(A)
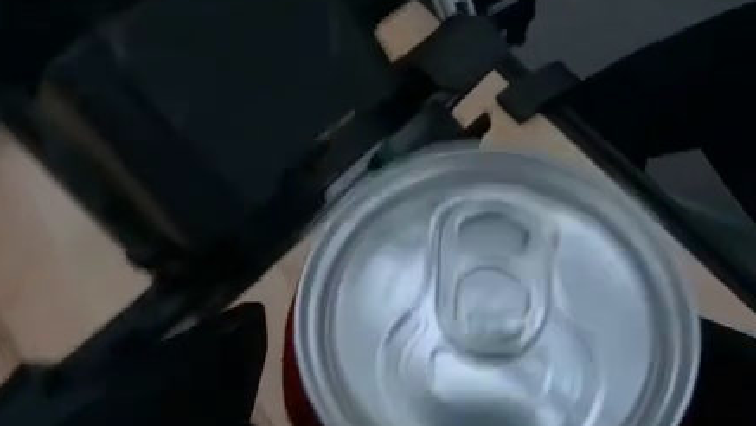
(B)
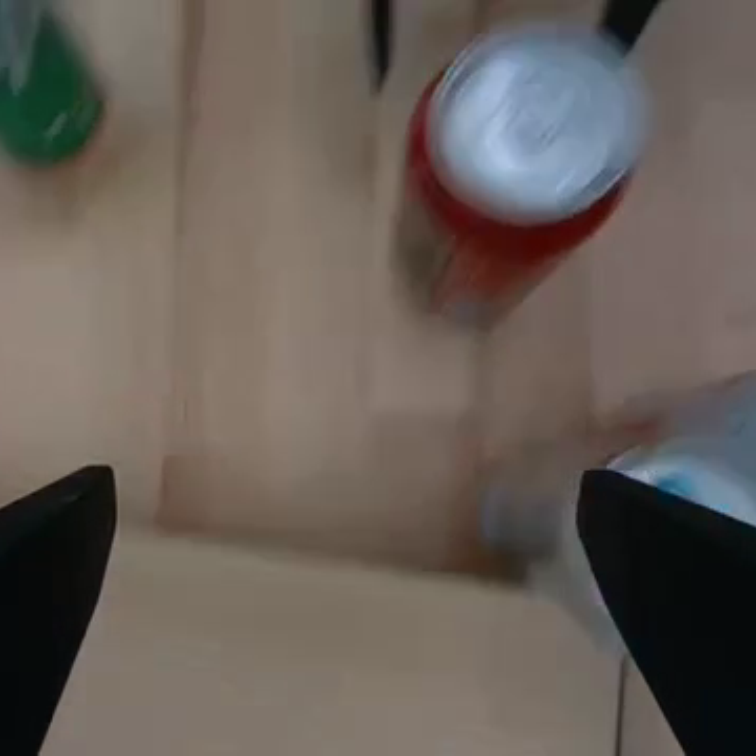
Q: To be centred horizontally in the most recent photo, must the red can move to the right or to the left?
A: left
